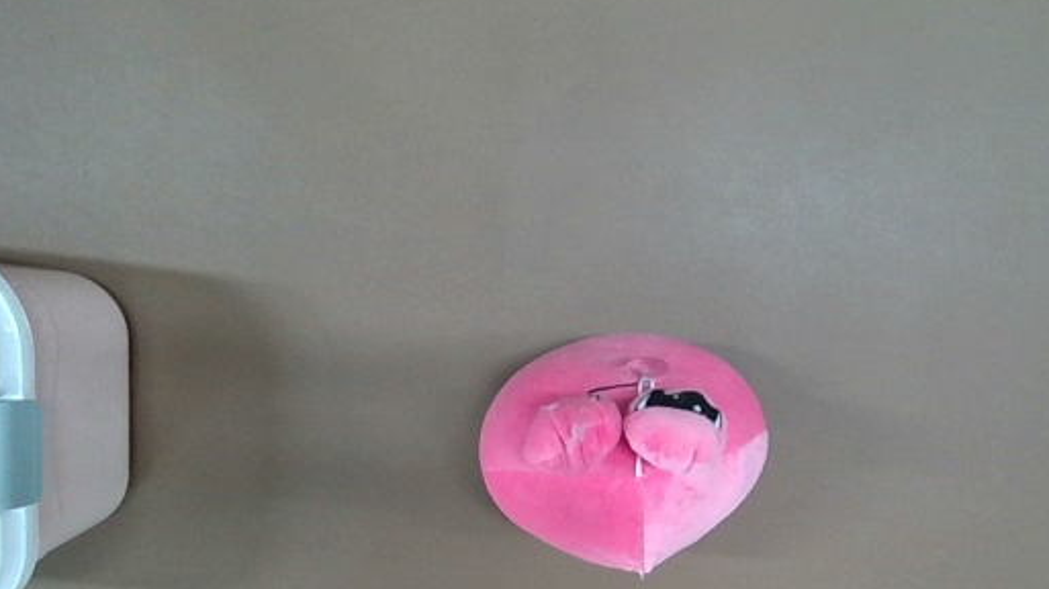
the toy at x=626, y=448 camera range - 44 centimetres
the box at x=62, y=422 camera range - 51 centimetres
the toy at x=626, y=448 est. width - 17 centimetres
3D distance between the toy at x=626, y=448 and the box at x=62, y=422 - 37 centimetres
